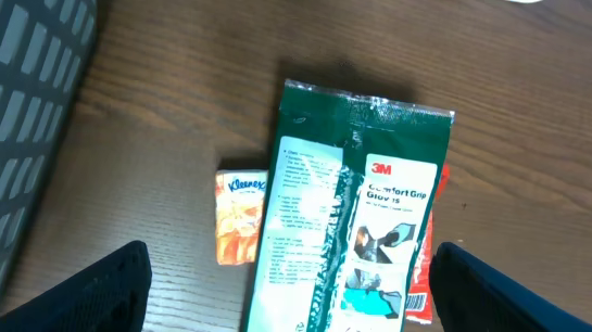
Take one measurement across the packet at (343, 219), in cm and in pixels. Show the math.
True span ≈ 13.2 cm
Opposite edges: (267, 205), (423, 235)
Span in the image = √((423 - 267)² + (235 - 205)²) = 159 px
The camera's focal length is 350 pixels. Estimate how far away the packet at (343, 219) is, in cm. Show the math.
Depth = focal length × true span / span in the image = 350 × 13.2 / 159 = 29.1 cm
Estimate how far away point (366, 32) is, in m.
0.346
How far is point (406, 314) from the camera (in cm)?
30.7
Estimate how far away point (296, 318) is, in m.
0.285
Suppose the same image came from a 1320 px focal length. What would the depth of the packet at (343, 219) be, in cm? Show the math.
Depth = focal length × true span / span in the image = 1320 × 13.2 / 159 = 109.6 cm
